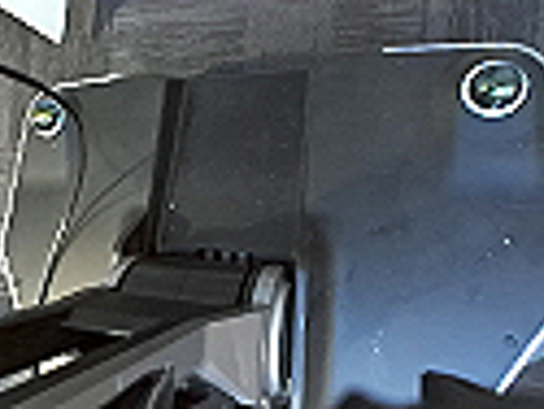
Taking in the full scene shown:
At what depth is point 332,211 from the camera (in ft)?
1.327

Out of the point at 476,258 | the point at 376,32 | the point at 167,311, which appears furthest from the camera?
the point at 376,32

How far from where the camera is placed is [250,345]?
0.933 ft

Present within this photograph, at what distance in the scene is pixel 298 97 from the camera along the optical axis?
1.585 feet

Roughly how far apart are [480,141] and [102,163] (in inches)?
17.10

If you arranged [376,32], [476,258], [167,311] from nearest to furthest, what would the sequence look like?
[167,311] < [476,258] < [376,32]

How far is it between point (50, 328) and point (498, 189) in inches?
15.43

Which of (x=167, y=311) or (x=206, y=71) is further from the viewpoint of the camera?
(x=206, y=71)

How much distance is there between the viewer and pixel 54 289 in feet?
1.512

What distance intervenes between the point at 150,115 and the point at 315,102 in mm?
211

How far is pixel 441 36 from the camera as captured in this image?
0.676 meters

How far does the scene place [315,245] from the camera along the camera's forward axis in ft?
1.314

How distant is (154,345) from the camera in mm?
186

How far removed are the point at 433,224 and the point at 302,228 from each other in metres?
0.125

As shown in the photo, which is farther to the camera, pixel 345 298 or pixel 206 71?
pixel 206 71

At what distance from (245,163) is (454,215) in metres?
0.234

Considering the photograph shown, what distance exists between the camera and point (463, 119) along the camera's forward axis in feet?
1.295

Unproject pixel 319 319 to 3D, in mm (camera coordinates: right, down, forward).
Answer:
(47, 115, 383)

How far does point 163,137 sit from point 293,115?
167mm

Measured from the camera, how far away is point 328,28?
718 millimetres

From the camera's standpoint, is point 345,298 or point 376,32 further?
point 376,32

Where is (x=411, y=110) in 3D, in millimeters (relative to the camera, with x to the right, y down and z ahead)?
(142, -96, 408)

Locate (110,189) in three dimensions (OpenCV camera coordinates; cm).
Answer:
(-20.7, -2.0, 47.0)
